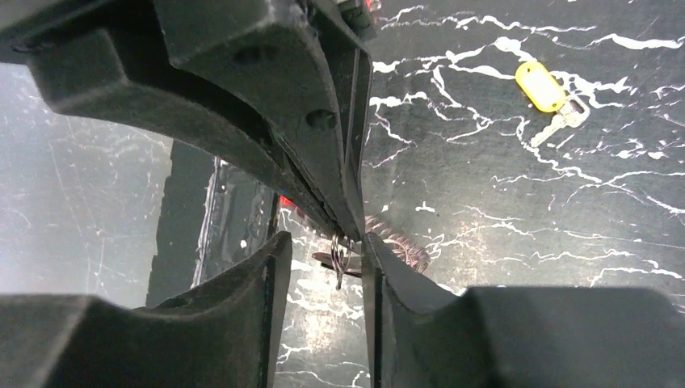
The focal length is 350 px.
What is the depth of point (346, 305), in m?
0.312
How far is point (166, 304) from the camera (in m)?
0.074
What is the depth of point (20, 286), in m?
0.384
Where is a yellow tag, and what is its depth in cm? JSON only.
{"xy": [545, 93], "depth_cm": 28.7}
